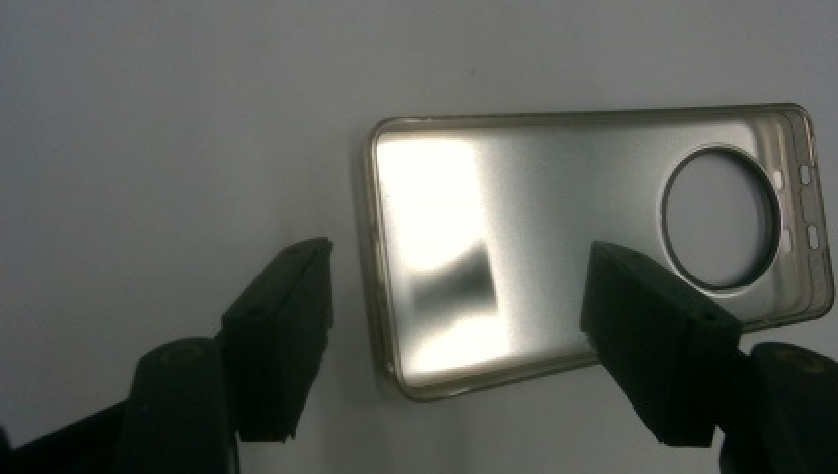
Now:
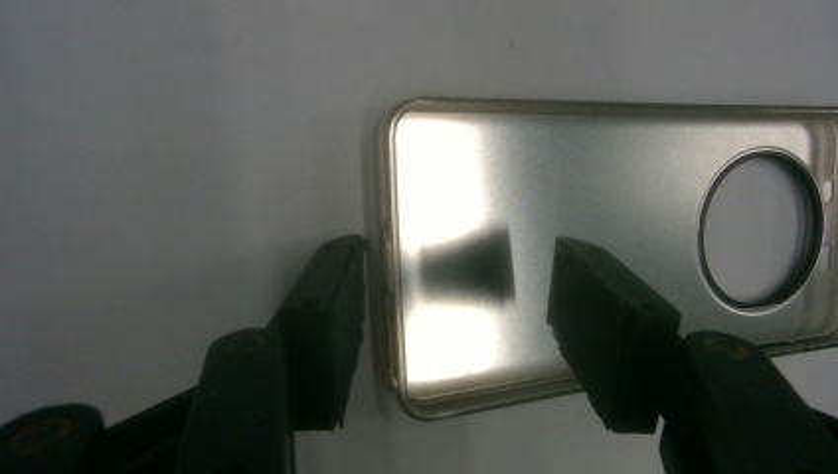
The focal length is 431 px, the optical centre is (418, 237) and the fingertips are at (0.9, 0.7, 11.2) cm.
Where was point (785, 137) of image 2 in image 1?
[730, 133]
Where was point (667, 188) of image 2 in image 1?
[627, 187]
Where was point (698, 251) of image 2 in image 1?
[664, 242]
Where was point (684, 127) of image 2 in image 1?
[635, 130]
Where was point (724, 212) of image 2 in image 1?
[682, 205]
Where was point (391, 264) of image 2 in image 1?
[381, 262]
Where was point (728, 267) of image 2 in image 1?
[694, 254]
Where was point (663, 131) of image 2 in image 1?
[616, 135]
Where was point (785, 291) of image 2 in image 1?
[754, 273]
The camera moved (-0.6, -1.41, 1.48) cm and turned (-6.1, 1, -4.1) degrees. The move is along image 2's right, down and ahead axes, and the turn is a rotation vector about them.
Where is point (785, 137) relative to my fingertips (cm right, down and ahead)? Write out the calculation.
In image 1: (730, 133)
Lens distortion: small
Corrected for the turn = (730, 133) rotated by (6.1, -1, 4.1) degrees = (736, 108)
Disparity in x = 736 − 785 = -49 px
Pixels from centre = 736 − 418 = 318 px
Depth = (focal length × move right − pixels from centre × move ahead) ÷ disparity = (431 × (-0.6) − 318 × 1.48) ÷ (-49) = (-258.6 − 470.64) ÷ (-49) = -729.24 ÷ (-49) = 14.9 cm
Right of the camera = (x − centre x) × depth ÷ focal length = (785 − 418) × 14.9 ÷ 431 = 12.7 cm
Down from the camera = (y − centre y) × depth ÷ focal length = (137 − 237) × 14.9 ÷ 431 = -3.5 cm
From the fingertips = (right, down, depth) − fingertips = (12.7, -3.5, 14.9) − (0.9, 0.7, 11.2) = (11.8, -4.2, 3.7) cm
Between the fingers? no
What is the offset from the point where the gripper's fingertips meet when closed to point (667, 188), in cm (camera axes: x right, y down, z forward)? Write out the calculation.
In image 1: (627, 187)
Lens distortion: small
Corrected for the turn = (627, 187) rotated by (6.1, -1, 4.1) degrees = (626, 155)
Disparity in x = 626 − 667 = -41 px
Pixels from centre = 626 − 418 = 208 px
Depth = (focal length × move right − pixels from centre × move ahead) ÷ disparity = (431 × (-0.6) − 208 × 1.48) ÷ (-41) = (-258.6 − 307.84) ÷ (-41) = -566.44 ÷ (-41) = 13.8 cm
Right of the camera = (x − centre x) × depth ÷ focal length = (667 − 418) × 13.8 ÷ 431 = 8.0 cm
Down from the camera = (y − centre y) × depth ÷ focal length = (188 − 237) × 13.8 ÷ 431 = -1.6 cm
From the fingertips = (right, down, depth) − fingertips = (8.0, -1.6, 13.8) − (0.9, 0.7, 11.2) = (7.1, -2.3, 2.6) cm
Between the fingers? no
